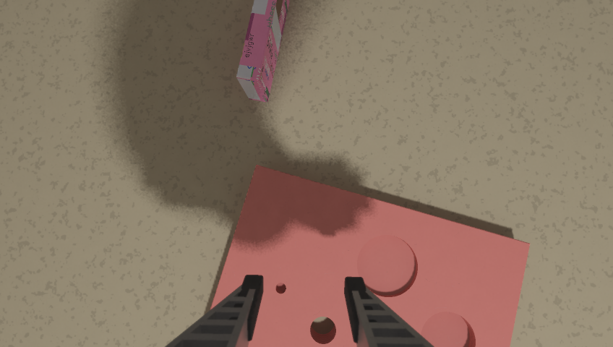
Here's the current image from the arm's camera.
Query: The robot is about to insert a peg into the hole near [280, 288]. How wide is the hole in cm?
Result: approx. 0.7 cm
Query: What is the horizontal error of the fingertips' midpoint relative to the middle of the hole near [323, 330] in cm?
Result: approx. 3.8 cm
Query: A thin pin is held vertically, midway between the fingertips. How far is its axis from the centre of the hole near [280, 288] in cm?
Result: approx. 2.1 cm
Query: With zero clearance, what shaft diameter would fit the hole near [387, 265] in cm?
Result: approx. 3.8 cm
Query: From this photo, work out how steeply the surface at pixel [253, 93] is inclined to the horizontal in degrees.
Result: approx. 90 deg
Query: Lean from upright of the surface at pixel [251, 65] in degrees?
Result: approx. 90 deg
